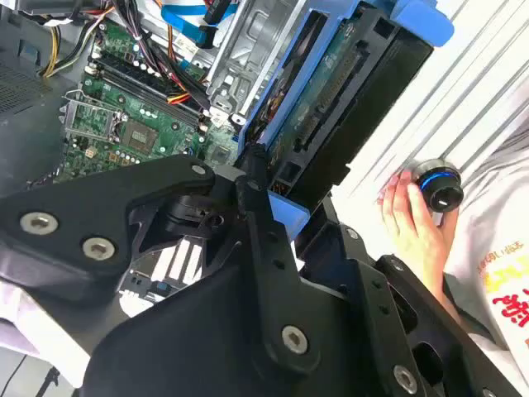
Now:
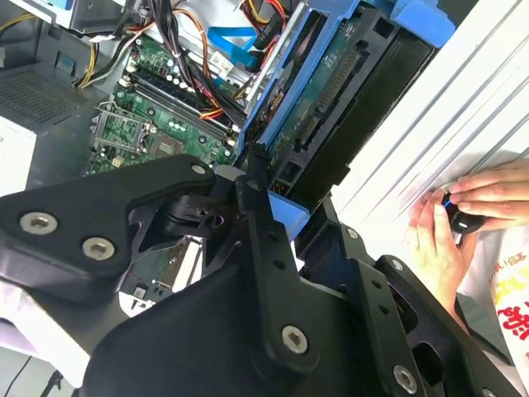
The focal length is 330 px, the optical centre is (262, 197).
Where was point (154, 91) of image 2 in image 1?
[121, 77]
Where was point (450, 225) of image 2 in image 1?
[427, 203]
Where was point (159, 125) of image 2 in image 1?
[130, 113]
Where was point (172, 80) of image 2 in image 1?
[139, 66]
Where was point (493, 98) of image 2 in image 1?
[467, 73]
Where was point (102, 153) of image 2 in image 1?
[74, 144]
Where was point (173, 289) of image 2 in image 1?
[152, 279]
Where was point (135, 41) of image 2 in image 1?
[99, 26]
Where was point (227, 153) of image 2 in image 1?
[201, 139]
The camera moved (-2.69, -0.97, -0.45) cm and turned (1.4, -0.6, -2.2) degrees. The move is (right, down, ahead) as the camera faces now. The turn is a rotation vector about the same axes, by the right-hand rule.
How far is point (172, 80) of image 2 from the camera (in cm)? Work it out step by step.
Same point in image 1: (139, 66)
Lens distortion: small
Corrected for the turn = (139, 66) rotated by (-1.4, 0.6, 2.2) degrees = (149, 71)
Parallax in x = 149 - 172 = -23 px
Pixels from centre = 149 - 262 = -113 px
Depth = (focal length · move right - pixels from centre · move ahead) / parallax = (330 · (-2.69) - (-113) · (-0.45)) / (-23) = (-887.7 - 50.85) / (-23) = -938.55 / (-23) = 40.8 cm
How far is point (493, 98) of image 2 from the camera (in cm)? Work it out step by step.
Same point in image 1: (467, 73)
Lens distortion: small
Corrected for the turn = (467, 73) rotated by (-1.4, 0.6, 2.2) degrees = (474, 89)
Parallax in x = 474 - 493 = -19 px
Pixels from centre = 474 - 262 = 212 px
Depth = (focal length · move right - pixels from centre · move ahead) / parallax = (330 · (-2.69) - 212 · (-0.45)) / (-19) = (-887.7 - (-95.4)) / (-19) = -792.3 / (-19) = 41.7 cm
